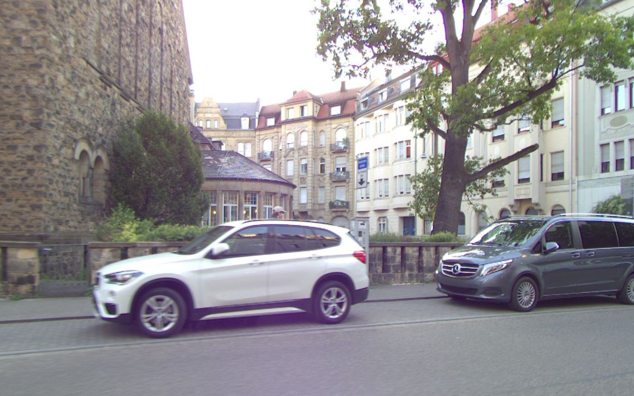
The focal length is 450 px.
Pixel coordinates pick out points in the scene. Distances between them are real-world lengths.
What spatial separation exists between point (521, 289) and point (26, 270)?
9646 mm

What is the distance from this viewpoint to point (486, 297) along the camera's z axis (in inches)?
346

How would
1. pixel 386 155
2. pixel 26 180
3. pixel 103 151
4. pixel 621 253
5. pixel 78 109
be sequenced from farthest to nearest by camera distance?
pixel 386 155 > pixel 103 151 > pixel 78 109 > pixel 26 180 > pixel 621 253

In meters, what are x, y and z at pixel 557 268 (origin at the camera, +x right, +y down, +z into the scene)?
(4.78, 1.38, 9.27)

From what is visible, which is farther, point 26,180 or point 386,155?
point 386,155

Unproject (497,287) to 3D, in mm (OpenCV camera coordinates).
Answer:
(3385, 1629, 8648)

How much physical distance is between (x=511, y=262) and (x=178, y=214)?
11462mm

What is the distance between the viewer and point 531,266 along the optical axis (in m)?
8.91

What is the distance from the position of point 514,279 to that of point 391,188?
134 feet

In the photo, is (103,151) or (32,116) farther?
(103,151)

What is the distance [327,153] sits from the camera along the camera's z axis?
194 feet

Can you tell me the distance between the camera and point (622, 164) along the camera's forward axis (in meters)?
29.2

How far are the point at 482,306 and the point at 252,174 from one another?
2405 centimetres

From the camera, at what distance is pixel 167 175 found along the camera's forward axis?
15.8 metres

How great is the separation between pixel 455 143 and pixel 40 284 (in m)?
16.1

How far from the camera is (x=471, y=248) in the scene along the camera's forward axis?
9.37m

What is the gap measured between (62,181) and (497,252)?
11.8 metres

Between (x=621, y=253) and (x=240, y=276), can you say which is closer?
(x=240, y=276)

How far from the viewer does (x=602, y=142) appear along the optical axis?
1205 inches

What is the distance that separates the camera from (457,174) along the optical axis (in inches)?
758

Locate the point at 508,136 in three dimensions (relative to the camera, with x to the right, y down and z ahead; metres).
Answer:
(14.59, -4.46, 35.73)

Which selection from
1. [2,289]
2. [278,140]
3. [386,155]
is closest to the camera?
[2,289]

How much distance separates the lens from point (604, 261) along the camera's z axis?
32.4 feet
